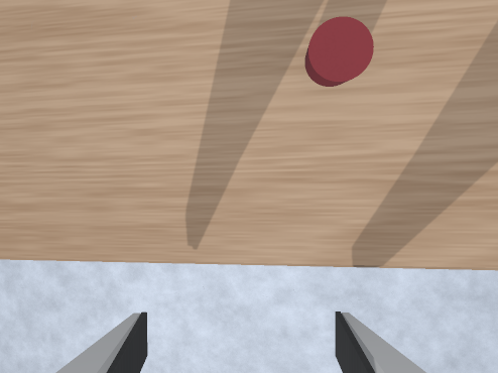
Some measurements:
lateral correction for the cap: right
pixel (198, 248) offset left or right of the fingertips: left by 2 centimetres
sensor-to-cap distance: 10 centimetres
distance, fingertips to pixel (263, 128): 8 centimetres
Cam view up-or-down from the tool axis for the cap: up
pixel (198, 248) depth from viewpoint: 15 centimetres
